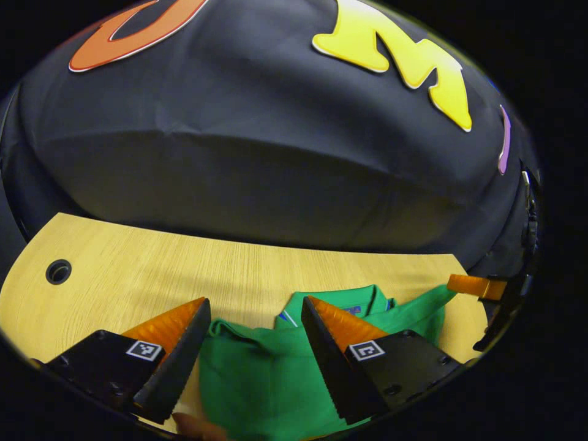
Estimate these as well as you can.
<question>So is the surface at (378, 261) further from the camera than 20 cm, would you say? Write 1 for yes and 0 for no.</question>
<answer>1</answer>
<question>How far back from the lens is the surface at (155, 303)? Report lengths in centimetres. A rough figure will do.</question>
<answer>15 cm</answer>
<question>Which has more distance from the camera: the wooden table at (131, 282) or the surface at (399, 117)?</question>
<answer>The surface at (399, 117)</answer>
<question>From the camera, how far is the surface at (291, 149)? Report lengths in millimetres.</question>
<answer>209 mm</answer>
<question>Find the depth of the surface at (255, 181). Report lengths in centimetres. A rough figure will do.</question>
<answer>23 cm</answer>
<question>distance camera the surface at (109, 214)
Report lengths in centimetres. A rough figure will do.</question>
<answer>22 cm</answer>
